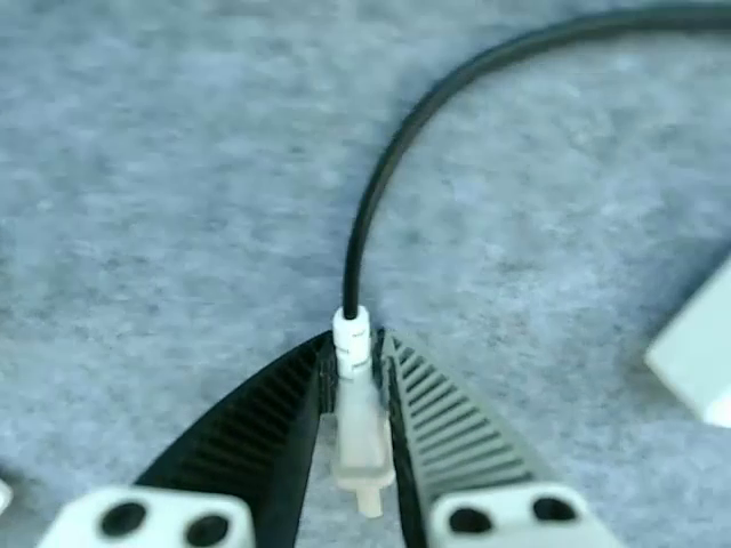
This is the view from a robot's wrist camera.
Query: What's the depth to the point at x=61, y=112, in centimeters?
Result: In this image, the depth of the point at x=61, y=112 is roughly 9 centimeters.
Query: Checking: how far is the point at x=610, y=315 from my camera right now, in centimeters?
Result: The point at x=610, y=315 sits 12 centimeters from the camera.
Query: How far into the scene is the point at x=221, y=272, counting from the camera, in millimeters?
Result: In this image, the depth of the point at x=221, y=272 is roughly 112 millimeters.
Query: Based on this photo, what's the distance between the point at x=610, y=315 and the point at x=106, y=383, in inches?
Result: Going straight from the point at x=610, y=315 to the point at x=106, y=383 covers 5 inches.
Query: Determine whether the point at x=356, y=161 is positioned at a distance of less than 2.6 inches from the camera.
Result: No.
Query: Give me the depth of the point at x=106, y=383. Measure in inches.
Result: The point at x=106, y=383 is at a depth of 5 inches.
